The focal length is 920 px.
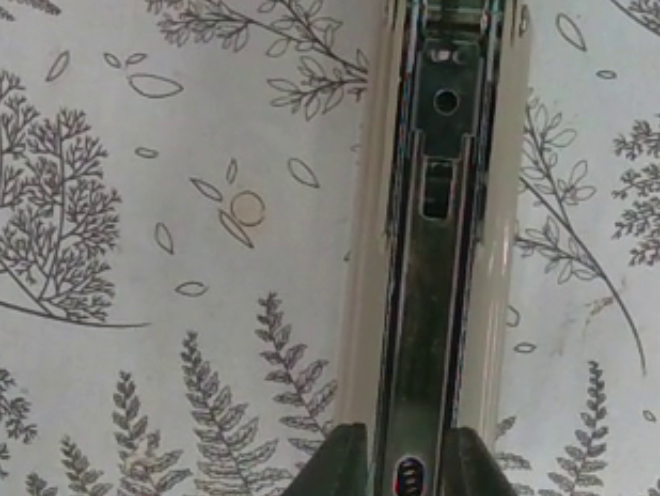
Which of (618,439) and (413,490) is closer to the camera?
(413,490)

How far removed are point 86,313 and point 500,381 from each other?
9.2 centimetres

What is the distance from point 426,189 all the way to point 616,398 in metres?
0.067

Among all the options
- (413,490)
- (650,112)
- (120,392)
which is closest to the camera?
(413,490)

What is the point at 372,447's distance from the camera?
168 mm

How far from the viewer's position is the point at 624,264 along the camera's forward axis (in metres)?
0.190

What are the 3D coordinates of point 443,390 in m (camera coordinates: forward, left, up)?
(0.163, -0.021, -0.026)

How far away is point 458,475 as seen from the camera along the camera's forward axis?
116 millimetres

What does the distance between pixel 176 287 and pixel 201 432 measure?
0.107ft

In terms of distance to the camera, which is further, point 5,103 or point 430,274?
point 5,103

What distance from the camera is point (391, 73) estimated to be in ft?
0.559

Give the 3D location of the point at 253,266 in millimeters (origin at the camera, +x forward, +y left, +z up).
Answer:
(201, 16, -4)

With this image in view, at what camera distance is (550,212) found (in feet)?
0.626

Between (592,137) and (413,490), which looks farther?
(592,137)

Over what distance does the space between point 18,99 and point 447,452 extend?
12.7cm

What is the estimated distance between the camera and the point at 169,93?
0.200 metres

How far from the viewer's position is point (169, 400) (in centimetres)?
20.5

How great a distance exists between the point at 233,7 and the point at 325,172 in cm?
3.8

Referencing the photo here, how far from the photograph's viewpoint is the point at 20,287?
8.20 inches

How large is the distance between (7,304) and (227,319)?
4.9 cm

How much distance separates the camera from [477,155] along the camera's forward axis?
0.539 ft

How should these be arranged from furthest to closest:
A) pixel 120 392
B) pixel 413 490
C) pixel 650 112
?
pixel 120 392, pixel 650 112, pixel 413 490

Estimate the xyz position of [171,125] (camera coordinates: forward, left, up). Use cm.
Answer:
(20.1, 3.3, 2.5)
